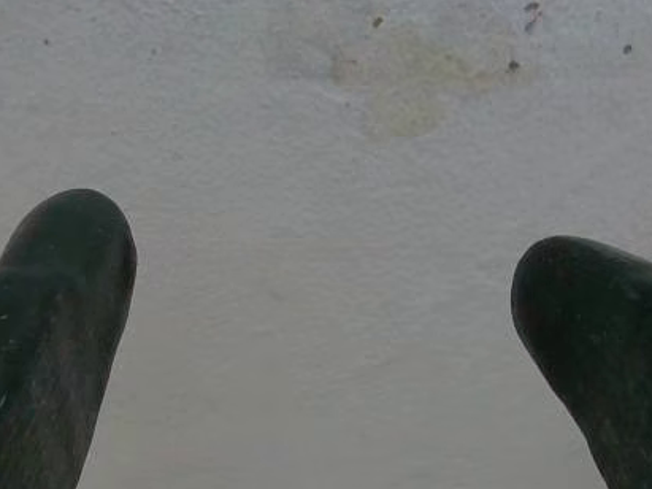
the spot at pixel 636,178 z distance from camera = 340 mm
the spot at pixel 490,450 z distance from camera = 435 mm
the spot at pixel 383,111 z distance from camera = 300 mm
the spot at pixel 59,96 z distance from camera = 269 mm
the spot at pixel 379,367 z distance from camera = 383 mm
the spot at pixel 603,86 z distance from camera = 309 mm
